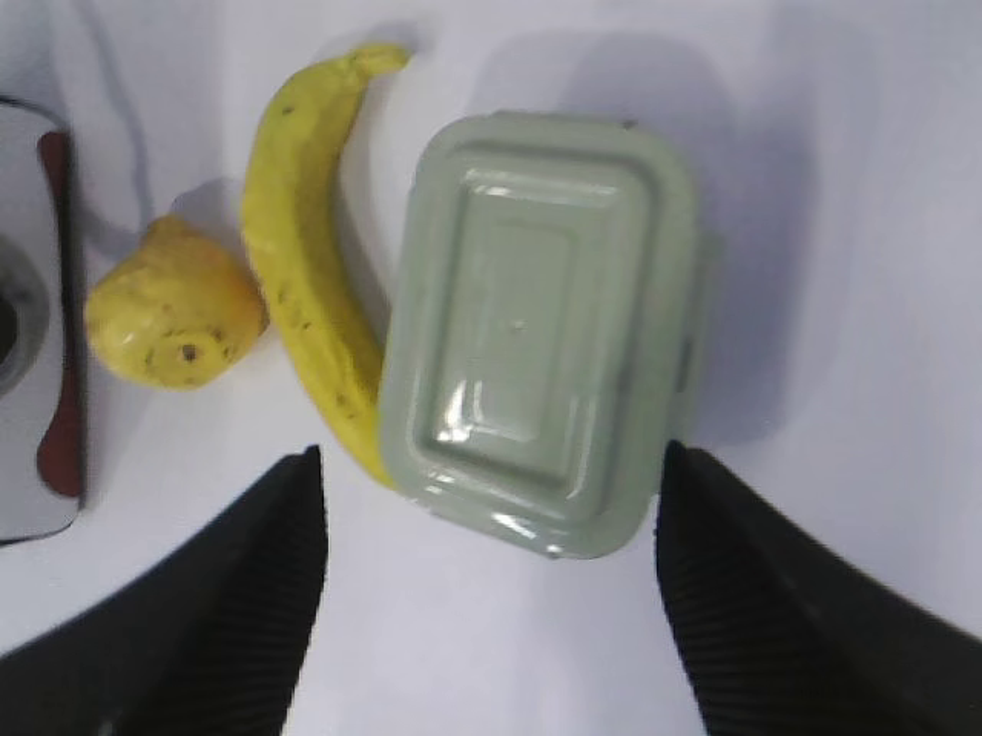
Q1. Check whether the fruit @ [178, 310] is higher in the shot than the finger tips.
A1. Yes.

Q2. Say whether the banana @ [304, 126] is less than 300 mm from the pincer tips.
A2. Yes.

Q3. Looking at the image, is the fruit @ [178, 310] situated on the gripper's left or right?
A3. The answer is left.

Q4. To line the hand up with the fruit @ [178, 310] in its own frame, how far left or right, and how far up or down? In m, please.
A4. In the tool frame, pointing the fingers straight at the fruit @ [178, 310] calls for a shift of 0.126 m to the left and 0.047 m down.

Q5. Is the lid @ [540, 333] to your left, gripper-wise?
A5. No.

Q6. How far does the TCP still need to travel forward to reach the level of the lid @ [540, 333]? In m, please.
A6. About 0.122 m, forward only.

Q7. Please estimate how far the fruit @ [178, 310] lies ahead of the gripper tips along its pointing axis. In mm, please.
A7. 199 mm from the fingertips.

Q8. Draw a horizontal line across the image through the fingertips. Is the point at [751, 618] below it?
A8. Yes.

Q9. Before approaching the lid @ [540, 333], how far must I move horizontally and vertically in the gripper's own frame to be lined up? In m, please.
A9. The sideways and vertical offset from the gripper's axis to the lid @ [540, 333] is 0.020 m to the right and 0.025 m down.

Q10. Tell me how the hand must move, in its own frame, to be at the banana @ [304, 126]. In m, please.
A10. It's 0.073 m to the left, 0.023 m up and 0.230 m forward in the gripper's frame.

